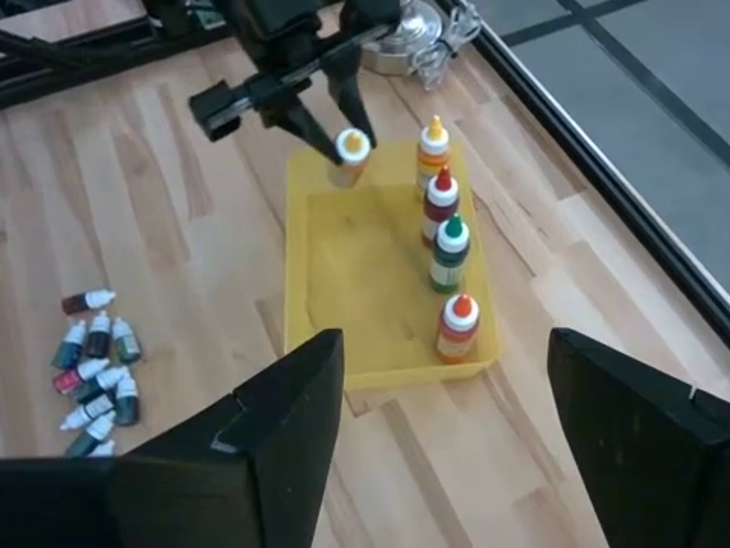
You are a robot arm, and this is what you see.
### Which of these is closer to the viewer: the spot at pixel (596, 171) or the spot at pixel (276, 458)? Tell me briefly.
Looks like the spot at pixel (276, 458).

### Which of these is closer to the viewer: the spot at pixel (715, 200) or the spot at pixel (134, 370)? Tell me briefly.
Looks like the spot at pixel (134, 370).

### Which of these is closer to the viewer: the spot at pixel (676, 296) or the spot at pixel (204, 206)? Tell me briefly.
Looks like the spot at pixel (676, 296).

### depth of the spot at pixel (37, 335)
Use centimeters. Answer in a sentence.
It's roughly 52.3 centimeters from the lens.

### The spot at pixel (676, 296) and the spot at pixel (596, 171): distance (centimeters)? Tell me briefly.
16.6 centimeters or so.

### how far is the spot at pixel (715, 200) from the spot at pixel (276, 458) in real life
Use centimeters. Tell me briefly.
187.1 centimeters or so.

